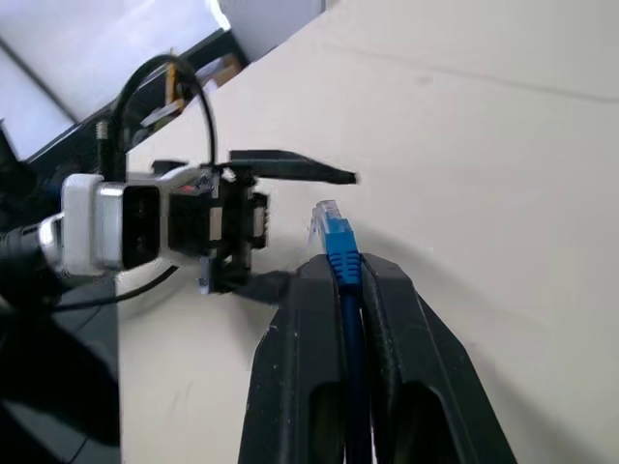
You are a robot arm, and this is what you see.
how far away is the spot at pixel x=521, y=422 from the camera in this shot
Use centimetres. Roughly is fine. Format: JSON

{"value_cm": 15}

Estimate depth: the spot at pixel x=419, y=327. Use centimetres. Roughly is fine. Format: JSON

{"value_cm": 7}

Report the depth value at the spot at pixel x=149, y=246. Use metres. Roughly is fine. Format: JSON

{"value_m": 0.20}

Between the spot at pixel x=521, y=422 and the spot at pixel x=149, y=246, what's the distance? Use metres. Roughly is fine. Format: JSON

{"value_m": 0.19}

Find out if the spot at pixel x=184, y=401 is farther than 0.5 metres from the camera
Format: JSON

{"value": false}

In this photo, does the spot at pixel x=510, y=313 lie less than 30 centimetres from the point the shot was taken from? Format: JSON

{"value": true}

